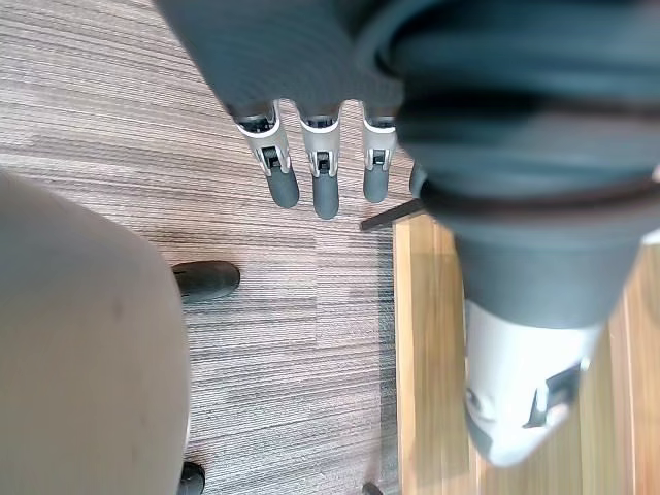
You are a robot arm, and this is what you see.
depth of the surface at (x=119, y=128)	19.0 inches.
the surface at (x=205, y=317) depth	20.4 inches.
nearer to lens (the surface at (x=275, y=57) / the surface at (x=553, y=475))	The surface at (x=275, y=57).
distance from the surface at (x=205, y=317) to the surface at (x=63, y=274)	16.9 inches.
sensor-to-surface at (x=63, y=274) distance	4.6 inches.
